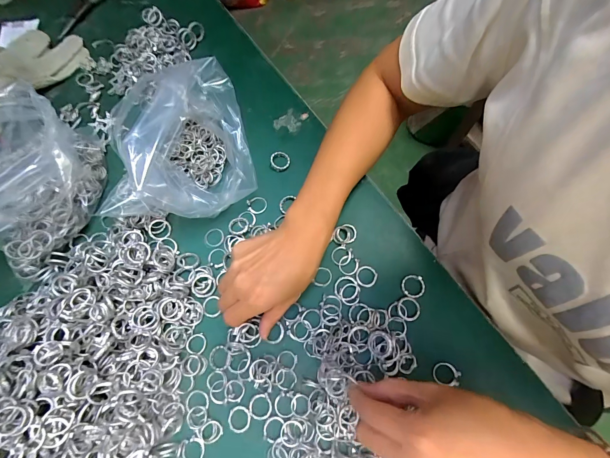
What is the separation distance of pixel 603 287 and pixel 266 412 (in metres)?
0.285

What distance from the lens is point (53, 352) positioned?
265 mm

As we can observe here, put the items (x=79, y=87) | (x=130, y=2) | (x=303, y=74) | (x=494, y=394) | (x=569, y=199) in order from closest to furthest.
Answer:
1. (x=569, y=199)
2. (x=494, y=394)
3. (x=79, y=87)
4. (x=130, y=2)
5. (x=303, y=74)

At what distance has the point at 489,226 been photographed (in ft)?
0.814

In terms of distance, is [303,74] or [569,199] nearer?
[569,199]

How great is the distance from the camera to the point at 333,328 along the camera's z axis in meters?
0.314

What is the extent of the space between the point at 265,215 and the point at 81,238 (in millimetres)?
222

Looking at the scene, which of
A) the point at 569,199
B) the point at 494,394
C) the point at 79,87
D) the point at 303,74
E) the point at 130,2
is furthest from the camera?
the point at 303,74

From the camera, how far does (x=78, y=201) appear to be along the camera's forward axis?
36.2 centimetres

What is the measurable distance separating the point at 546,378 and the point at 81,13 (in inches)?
31.97

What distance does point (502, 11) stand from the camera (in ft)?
0.663

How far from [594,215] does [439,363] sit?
0.194 metres

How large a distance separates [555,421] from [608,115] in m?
0.265

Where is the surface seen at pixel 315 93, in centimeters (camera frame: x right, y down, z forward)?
(4.4, -58.3, 132.7)

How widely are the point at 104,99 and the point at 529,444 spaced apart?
584 millimetres

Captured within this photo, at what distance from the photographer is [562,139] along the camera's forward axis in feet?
0.601

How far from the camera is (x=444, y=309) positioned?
0.320 metres

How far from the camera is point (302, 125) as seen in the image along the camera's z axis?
0.397 metres

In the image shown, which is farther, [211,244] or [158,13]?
[158,13]

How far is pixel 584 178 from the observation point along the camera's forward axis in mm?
178

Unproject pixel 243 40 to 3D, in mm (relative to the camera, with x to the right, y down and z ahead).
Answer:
(-88, -271, 445)

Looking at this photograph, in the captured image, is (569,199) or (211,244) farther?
(211,244)

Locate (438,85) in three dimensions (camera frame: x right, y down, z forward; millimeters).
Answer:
(115, -123, 265)
